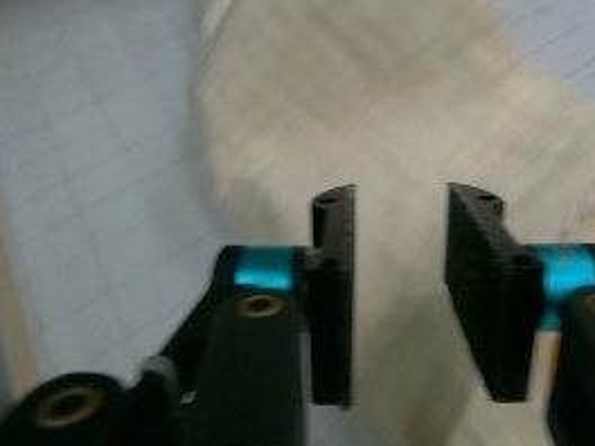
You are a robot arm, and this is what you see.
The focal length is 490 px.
| camera range to the point at x=3, y=14 | 28.5 centimeters |
| nearer the camera, the point at x=152, y=197 or the point at x=23, y=372 | The point at x=23, y=372 |
| the point at x=255, y=149 depth | 18.4 centimeters |
| farther from camera (the point at x=5, y=181 vs the point at x=433, y=233) | The point at x=5, y=181 |
| depth at the point at x=400, y=46 | 18.8 centimeters |
| 3D dist the point at x=433, y=233 to the point at x=23, y=372 | 13.1 centimeters |
